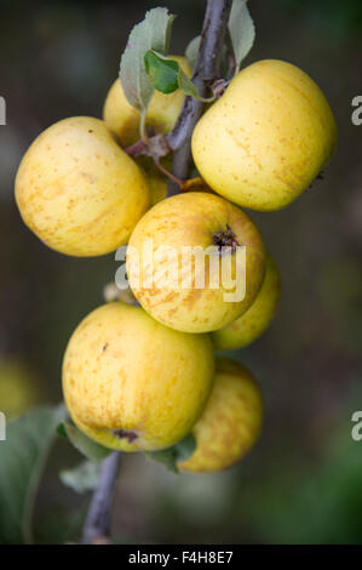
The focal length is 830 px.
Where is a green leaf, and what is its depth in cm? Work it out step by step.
Location: (137, 51)
Edge pixels: (130, 103), (159, 7)
Size in pixels = √((159 - 130)² + (103 - 7)²) = 100 px
Real size ≈ 4.1 cm
Distance from the camera = focal length · real size / size in pixels = 830 · 4.1 / 100 = 34.0 cm
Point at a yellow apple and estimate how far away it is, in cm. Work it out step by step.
Location: (134, 378)
Edge pixels: (65, 352), (204, 406)
Size in pixels = √((204 - 65)² + (406 - 352)²) = 149 px
Real size ≈ 6.4 cm
Distance from the camera = focal length · real size / size in pixels = 830 · 6.4 / 149 = 35.7 cm
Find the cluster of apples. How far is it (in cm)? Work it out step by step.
Location: (132, 207)
Edge pixels: (136, 448), (245, 69)
Size in pixels = √((245 - 136)² + (448 - 69)²) = 394 px
Real size ≈ 16.5 cm
Distance from the camera = focal length · real size / size in pixels = 830 · 16.5 / 394 = 34.8 cm
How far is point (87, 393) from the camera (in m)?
0.355
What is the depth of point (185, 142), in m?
0.351
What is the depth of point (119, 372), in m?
0.348
